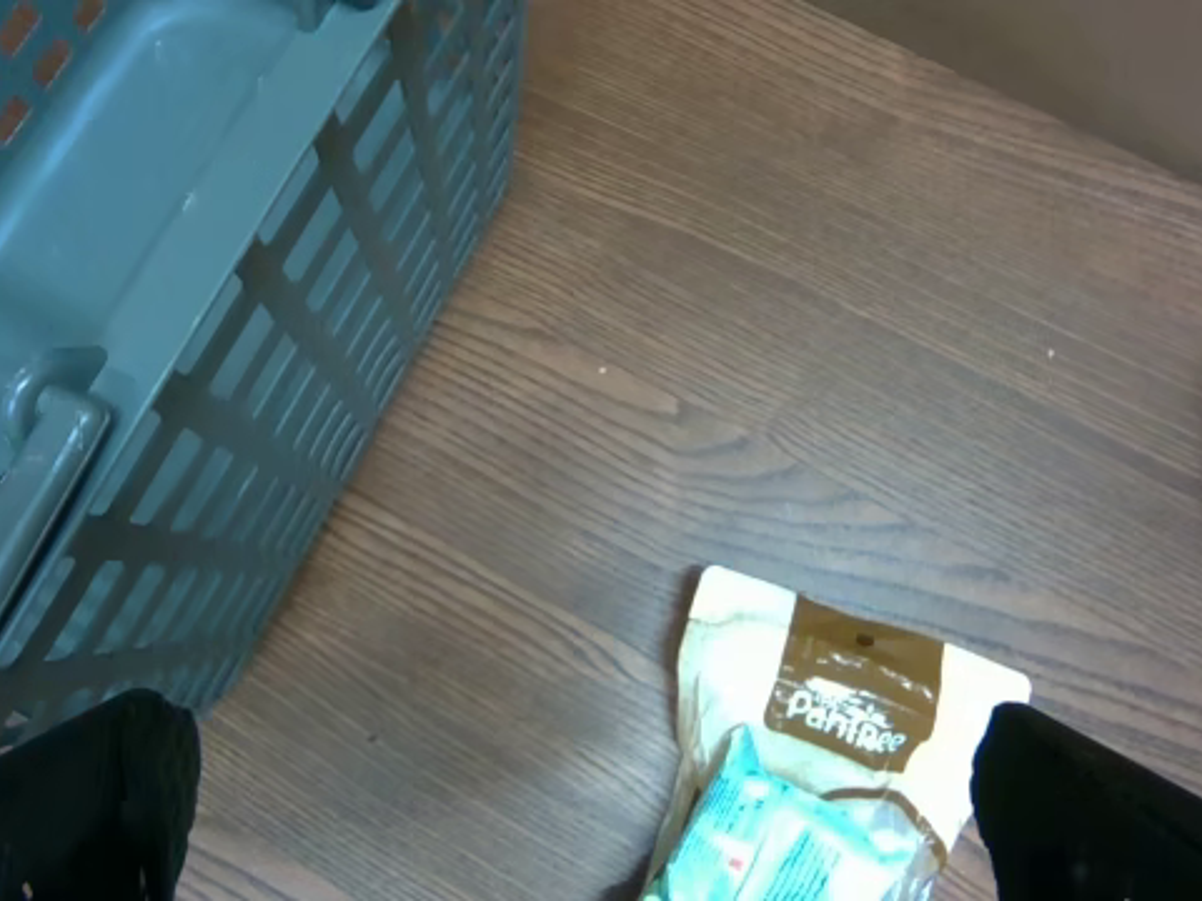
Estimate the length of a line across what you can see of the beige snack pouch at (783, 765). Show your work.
Actual size ≈ 12.8 cm
Opposite edges: (680, 731), (963, 825)
Size in pixels = √((963 - 680)² + (825 - 731)²) = 298 px
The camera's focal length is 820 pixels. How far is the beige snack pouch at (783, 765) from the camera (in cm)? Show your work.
Distance from the camera = focal length · actual size / size in pixels = 820 · 12.8 / 298 = 35.2 cm
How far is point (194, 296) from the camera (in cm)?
18.4
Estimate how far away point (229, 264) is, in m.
0.186
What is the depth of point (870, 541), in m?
0.410
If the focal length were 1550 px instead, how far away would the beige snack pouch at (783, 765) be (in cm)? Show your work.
Distance from the camera = focal length · actual size / size in pixels = 1550 · 12.8 / 298 = 66.6 cm
